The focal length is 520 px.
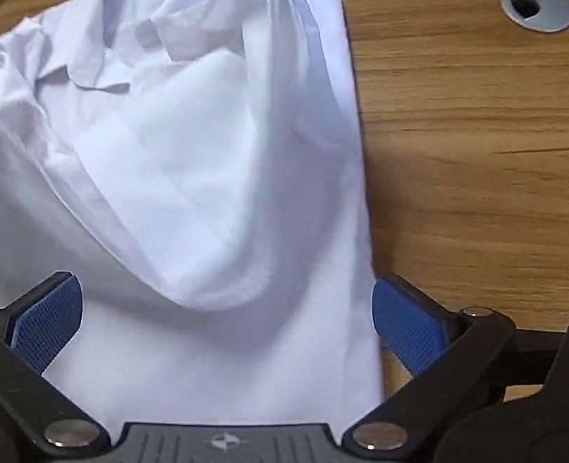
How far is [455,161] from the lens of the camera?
290 mm

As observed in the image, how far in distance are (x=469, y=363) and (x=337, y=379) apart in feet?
0.583

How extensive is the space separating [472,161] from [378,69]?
0.297 feet

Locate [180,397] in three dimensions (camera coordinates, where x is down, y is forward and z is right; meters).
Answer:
(0.088, 0.261, -0.053)

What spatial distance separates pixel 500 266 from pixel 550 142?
0.276ft

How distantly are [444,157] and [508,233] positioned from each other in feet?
0.193

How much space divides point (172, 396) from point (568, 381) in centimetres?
22.7

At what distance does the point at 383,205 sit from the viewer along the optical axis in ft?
0.953

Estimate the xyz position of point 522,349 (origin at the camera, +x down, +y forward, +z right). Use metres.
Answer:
(0.022, 0.086, 0.043)

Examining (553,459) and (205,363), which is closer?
(553,459)

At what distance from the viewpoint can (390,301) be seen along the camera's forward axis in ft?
0.405

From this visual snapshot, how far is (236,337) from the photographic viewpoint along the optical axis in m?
0.264

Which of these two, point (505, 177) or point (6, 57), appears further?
point (6, 57)

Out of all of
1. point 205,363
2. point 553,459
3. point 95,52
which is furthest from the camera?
point 95,52

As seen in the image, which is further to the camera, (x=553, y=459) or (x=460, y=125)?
(x=460, y=125)

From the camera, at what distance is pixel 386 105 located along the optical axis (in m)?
0.315

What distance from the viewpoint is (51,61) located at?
382 millimetres

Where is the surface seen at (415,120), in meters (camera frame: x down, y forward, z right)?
(-0.066, 0.306, 0.080)

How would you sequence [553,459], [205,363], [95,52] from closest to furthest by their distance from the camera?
[553,459], [205,363], [95,52]

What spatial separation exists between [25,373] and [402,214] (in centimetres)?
24.2

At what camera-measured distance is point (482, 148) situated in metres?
0.289

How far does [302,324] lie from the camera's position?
0.261m

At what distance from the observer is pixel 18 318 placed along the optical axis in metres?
0.093
